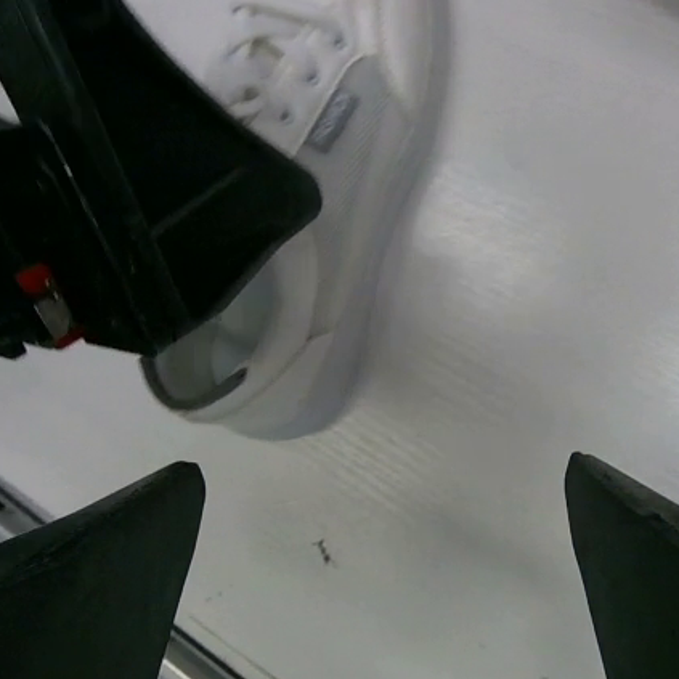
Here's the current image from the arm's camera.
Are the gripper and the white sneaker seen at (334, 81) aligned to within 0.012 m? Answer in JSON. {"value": false}
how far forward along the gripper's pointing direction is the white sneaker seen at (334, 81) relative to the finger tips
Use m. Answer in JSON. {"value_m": 0.167}
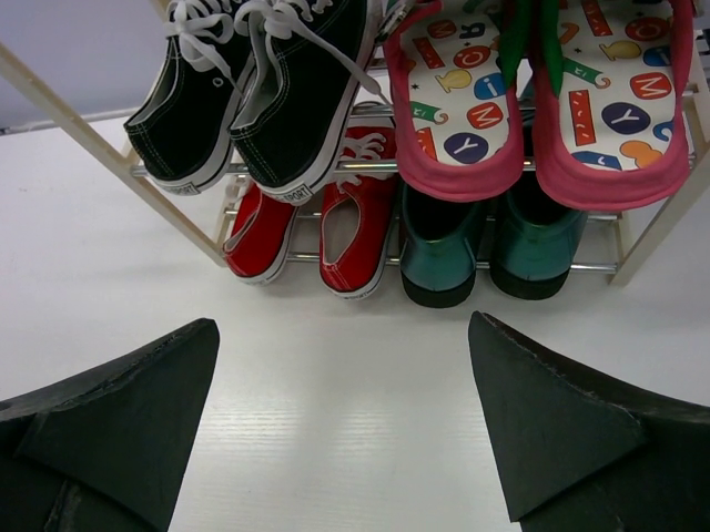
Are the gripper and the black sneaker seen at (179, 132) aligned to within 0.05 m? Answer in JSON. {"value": false}
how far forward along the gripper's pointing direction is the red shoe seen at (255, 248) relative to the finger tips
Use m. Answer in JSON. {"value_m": 0.223}
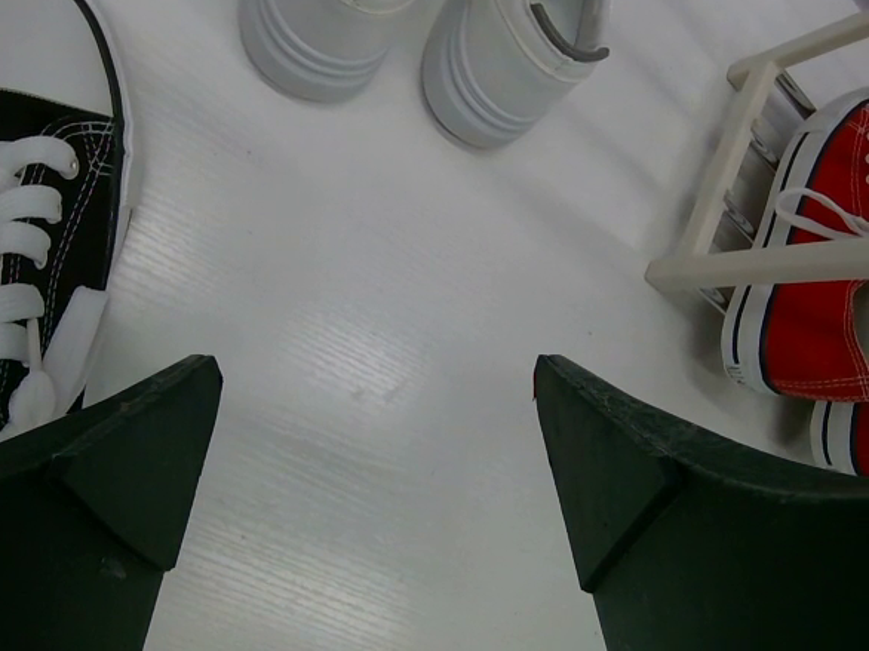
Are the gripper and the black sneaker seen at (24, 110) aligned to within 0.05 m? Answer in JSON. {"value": false}
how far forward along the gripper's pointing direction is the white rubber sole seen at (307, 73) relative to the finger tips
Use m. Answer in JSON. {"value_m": 0.161}
